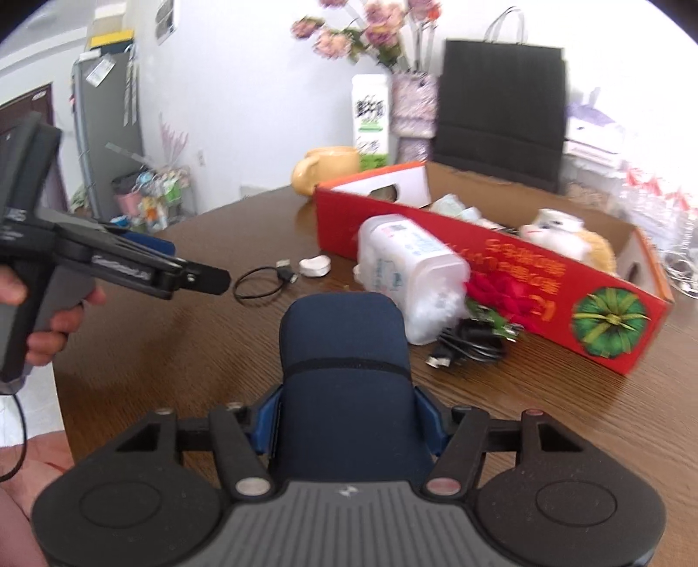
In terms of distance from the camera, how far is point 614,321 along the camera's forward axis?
17.1 centimetres

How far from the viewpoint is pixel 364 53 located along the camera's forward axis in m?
0.531

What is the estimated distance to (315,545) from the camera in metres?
0.041

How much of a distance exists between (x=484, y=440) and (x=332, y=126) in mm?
982

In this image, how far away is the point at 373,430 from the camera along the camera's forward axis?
0.099 meters

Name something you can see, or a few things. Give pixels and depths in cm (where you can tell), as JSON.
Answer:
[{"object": "dark navy case", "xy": [345, 375], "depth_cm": 11.2}, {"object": "tangled black cable", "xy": [469, 345]}]

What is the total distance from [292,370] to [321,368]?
0.011 metres

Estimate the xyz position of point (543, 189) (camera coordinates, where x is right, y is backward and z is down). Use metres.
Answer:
(0.347, -0.476, -0.226)

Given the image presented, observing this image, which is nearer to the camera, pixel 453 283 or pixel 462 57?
pixel 453 283

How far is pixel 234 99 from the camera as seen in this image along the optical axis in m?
1.066

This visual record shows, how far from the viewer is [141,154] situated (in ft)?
6.537

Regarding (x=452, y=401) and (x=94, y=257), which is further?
(x=452, y=401)

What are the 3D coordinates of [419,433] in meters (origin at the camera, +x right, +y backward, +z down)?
(0.023, -0.104, 0.040)

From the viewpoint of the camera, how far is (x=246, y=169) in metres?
1.233

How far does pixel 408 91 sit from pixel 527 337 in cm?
57.4

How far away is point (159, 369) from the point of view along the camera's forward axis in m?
0.202

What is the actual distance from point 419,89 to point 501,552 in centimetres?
71.2

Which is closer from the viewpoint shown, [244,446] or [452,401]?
[244,446]
